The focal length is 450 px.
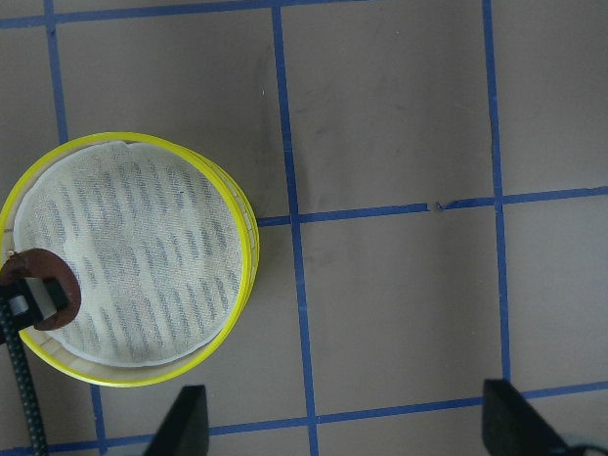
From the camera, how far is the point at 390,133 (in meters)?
0.512

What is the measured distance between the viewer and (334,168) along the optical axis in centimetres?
51.3

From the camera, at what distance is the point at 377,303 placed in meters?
0.529

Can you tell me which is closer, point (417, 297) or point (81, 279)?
point (81, 279)

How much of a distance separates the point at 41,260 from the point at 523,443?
36.3cm

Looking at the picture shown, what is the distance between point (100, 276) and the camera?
1.398ft

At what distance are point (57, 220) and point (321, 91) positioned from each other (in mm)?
299

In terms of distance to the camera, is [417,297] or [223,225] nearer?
[223,225]

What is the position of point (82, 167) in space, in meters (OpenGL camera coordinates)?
(-0.200, 0.054, -0.410)

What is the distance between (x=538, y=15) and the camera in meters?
0.507

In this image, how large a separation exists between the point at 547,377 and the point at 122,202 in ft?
1.715

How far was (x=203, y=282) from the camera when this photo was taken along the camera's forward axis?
1.411 ft

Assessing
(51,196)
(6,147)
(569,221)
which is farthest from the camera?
(569,221)

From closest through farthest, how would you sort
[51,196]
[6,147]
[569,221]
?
[51,196] < [6,147] < [569,221]

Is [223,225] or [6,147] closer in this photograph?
[223,225]

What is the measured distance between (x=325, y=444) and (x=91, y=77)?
497 mm

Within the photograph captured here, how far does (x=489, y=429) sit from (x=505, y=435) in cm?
1.3

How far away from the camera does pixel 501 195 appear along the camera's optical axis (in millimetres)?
523

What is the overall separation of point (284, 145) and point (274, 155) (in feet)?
0.054

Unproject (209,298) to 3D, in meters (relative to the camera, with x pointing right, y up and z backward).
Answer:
(-0.090, -0.067, -0.432)

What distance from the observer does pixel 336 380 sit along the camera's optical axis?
0.535m

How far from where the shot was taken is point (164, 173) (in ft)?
1.376

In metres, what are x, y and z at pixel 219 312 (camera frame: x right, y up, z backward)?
(-0.080, -0.081, -0.433)
